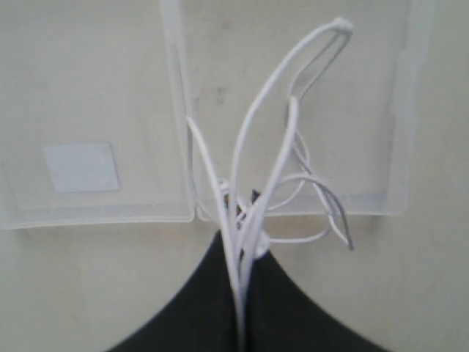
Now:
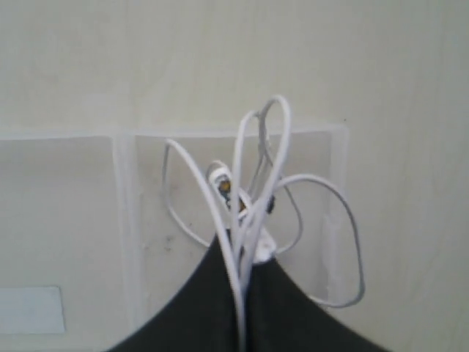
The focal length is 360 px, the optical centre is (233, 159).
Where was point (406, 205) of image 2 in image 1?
out of view
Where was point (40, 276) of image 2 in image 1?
[89, 132]
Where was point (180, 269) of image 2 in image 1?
[233, 123]
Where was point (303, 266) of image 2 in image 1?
[366, 117]
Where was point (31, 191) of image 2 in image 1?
[67, 35]
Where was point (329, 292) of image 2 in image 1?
[393, 145]
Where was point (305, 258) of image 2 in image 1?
[371, 108]
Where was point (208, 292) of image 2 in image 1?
on the gripper
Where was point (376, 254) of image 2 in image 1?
[451, 101]
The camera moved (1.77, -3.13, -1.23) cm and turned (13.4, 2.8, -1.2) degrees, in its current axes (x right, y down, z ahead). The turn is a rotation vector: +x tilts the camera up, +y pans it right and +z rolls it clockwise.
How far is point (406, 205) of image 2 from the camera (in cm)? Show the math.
In image 1: out of view, so can't triangulate
Estimated depth ≈ 17.2 cm
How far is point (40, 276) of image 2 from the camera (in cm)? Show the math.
In image 1: (89, 132)
Lens distortion: small
Corrected for the turn = (89, 132) rotated by (-13.4, -2.8, 1.2) degrees = (66, 214)
Shift in y = 214 - 276 = -62 px
Pixels from centre = 214 - 159 = 55 px
Depth = (focal length * move down - pixels from centre * move ahead) / shift = (360 * (-3.13) - 55 * (-1.23)) / (-62) = (-1126.8 - (-67.65)) / (-62) = -1059.15 / (-62) = 17.1 cm
